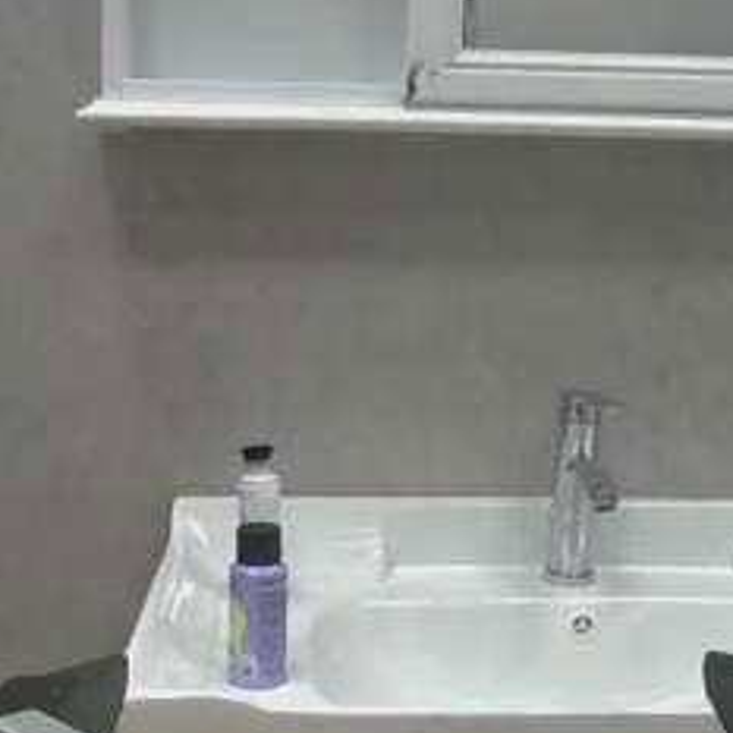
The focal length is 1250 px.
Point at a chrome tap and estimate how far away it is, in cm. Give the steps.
Pixel: (583, 489)
Endpoints: (576, 582), (594, 394)
Size in the image = √((594 − 576)² + (582 − 394)²) = 189 px
Actual size ≈ 19.1 cm
Distance = focal length × actual size / size in the image = 1250 × 19.1 / 189 = 126.3 cm
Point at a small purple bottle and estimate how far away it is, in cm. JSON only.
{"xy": [262, 558], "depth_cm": 91.6}
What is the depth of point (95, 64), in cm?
121.9
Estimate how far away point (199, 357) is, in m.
1.27
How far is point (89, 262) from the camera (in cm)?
124.8
